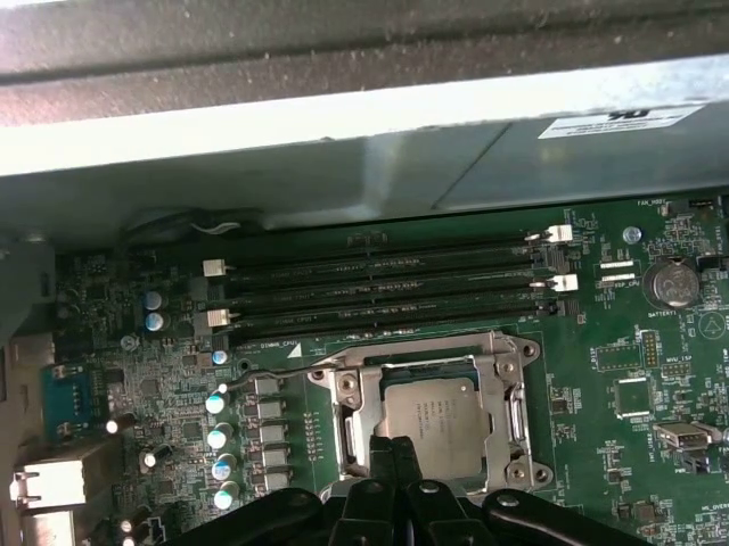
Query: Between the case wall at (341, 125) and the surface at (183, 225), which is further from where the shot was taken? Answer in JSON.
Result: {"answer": "surface at (183, 225)"}
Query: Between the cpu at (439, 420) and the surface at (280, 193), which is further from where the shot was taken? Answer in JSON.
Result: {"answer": "cpu at (439, 420)"}
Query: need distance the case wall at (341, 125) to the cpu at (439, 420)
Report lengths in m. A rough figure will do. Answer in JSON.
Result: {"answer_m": 0.16}
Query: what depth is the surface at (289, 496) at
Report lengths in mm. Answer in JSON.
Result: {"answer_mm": 105}
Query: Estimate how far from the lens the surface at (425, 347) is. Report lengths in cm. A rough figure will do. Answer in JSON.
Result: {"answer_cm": 20}
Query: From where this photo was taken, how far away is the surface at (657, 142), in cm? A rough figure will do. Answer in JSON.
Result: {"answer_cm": 12}
